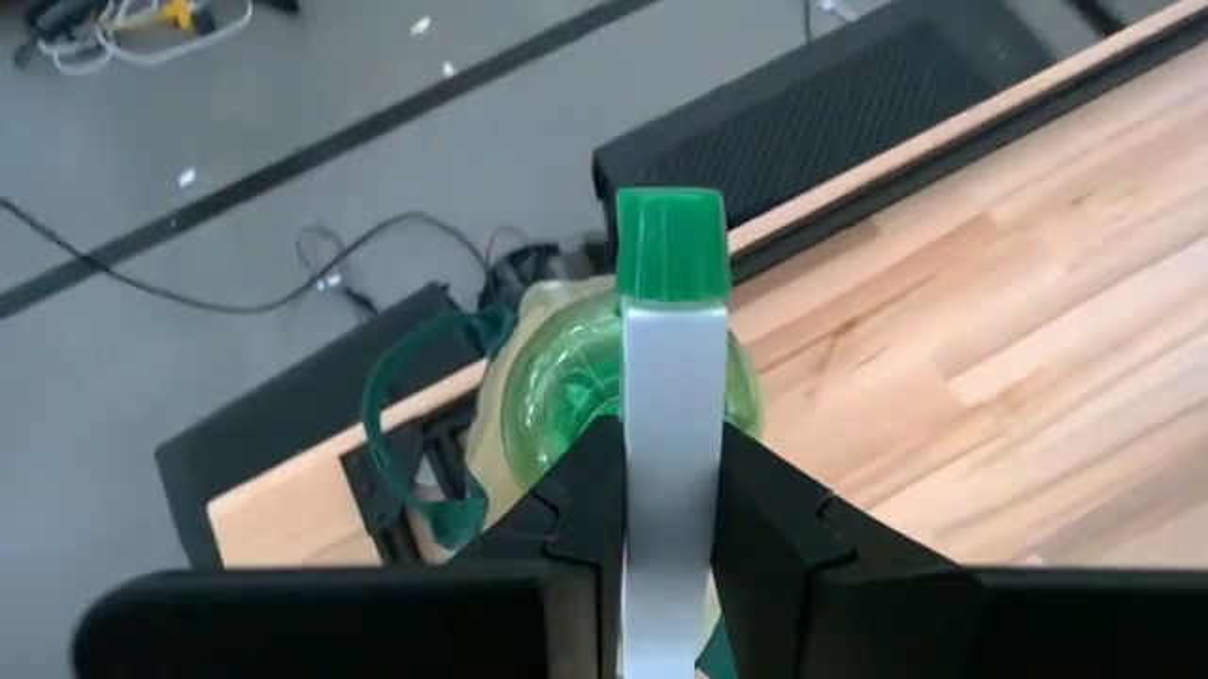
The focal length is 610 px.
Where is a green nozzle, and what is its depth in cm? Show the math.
Position in the image: (671, 242)
Endpoints: (672, 187), (672, 302)
Span in pixels = 302 - 187 = 115 px
True span ~ 1.5 cm
Depth = focal length * true span / span in pixels = 610 * 1.5 / 115 = 8.0 cm
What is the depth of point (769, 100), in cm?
69.6
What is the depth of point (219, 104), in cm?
162.5
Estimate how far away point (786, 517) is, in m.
0.069
